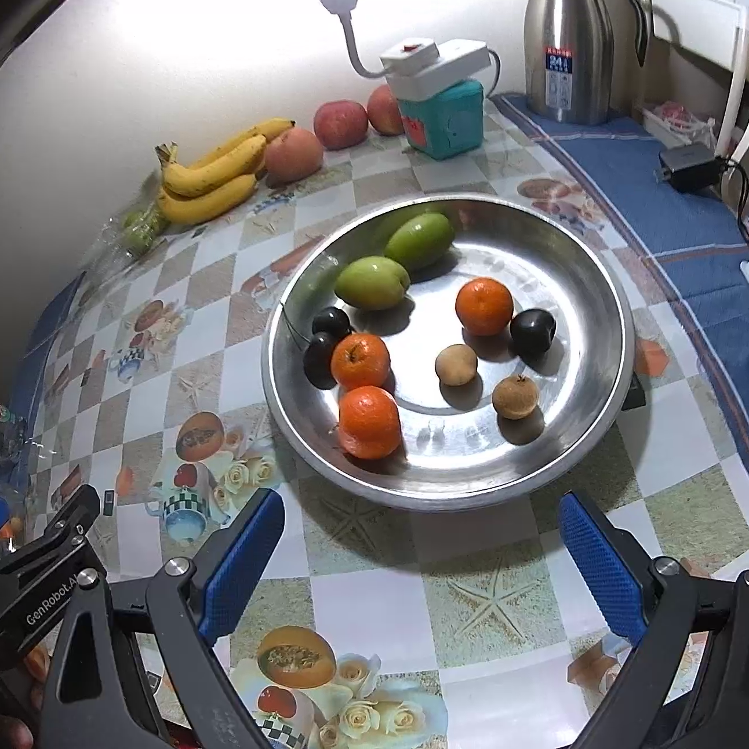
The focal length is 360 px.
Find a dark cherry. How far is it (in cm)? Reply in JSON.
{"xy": [534, 326], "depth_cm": 20.4}
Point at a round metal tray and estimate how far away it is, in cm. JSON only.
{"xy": [464, 457], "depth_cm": 20.1}
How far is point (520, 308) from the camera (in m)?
0.236
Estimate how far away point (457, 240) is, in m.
0.269
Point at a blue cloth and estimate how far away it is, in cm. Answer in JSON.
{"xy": [660, 229], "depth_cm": 25.1}
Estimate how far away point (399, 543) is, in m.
0.186
